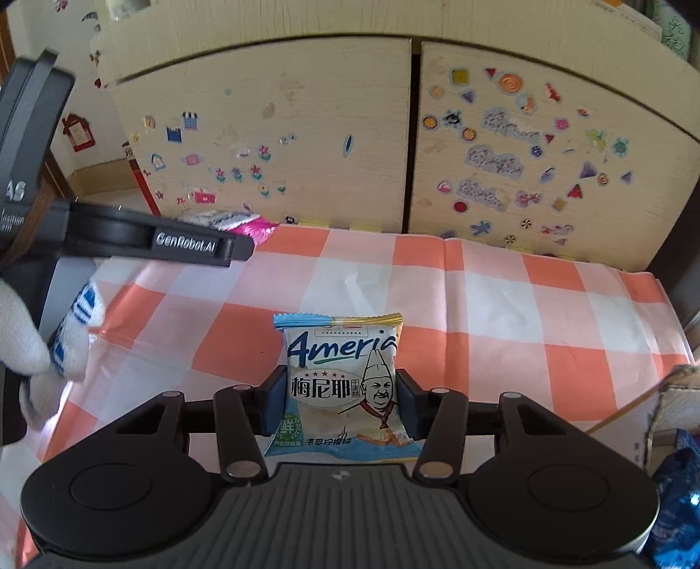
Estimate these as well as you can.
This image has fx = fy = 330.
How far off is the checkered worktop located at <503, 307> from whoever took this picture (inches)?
8 inches
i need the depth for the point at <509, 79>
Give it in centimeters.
15 centimeters
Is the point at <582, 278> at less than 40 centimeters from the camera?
yes
